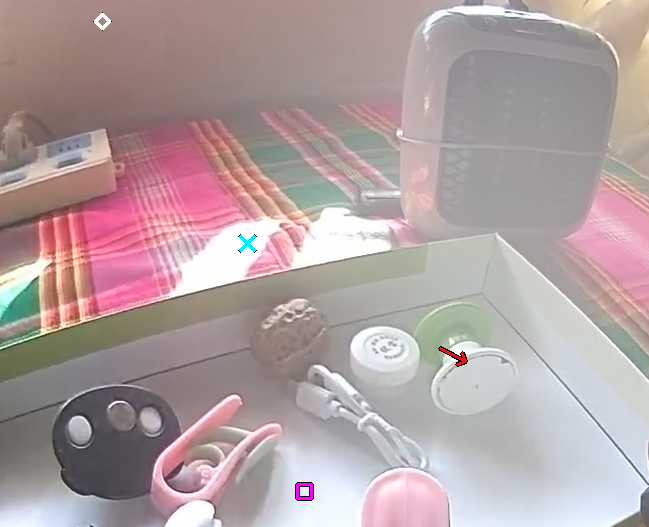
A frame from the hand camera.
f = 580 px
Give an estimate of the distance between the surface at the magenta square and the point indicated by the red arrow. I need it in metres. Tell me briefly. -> Just about 0.073 m.
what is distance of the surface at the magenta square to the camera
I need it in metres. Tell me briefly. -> 0.186 m or so.
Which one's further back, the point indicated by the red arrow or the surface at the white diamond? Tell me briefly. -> The surface at the white diamond.
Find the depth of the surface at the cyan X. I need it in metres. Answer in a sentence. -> It's roughly 0.323 m from the lens.
